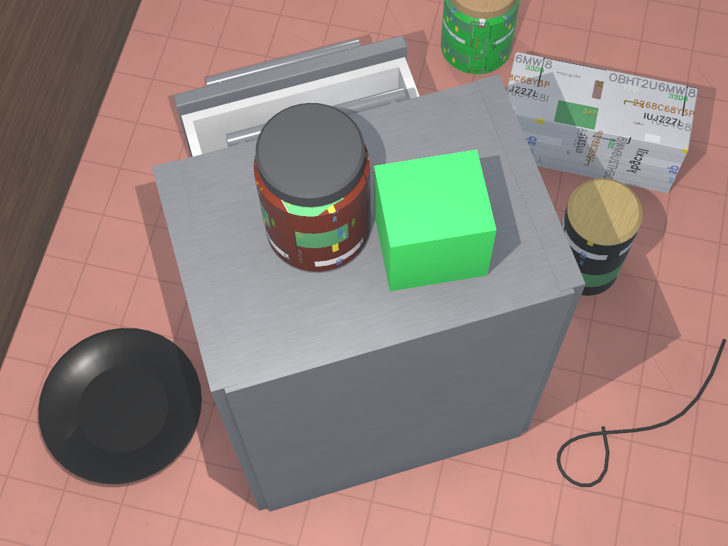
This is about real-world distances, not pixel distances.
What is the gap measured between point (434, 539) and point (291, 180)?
471 millimetres

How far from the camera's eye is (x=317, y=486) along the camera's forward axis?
1.042m

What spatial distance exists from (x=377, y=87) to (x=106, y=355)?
1.165ft

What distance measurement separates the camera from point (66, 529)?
1.068 metres

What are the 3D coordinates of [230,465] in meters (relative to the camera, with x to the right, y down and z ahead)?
(-0.121, 0.174, 1.090)

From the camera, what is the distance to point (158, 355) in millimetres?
1120

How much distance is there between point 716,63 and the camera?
125.7 centimetres

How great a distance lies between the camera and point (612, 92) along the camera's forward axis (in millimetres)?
1142

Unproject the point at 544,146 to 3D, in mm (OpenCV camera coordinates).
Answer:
(176, -123, 1173)

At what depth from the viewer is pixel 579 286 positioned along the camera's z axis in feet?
2.595

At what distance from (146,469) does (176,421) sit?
0.052m

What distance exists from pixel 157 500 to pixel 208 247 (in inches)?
14.17

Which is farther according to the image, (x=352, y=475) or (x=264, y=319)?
(x=352, y=475)

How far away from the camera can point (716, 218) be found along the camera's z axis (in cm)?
118.4

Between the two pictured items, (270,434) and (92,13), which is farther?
(92,13)

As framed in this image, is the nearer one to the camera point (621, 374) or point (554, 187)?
point (621, 374)

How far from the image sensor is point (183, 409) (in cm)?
109.9
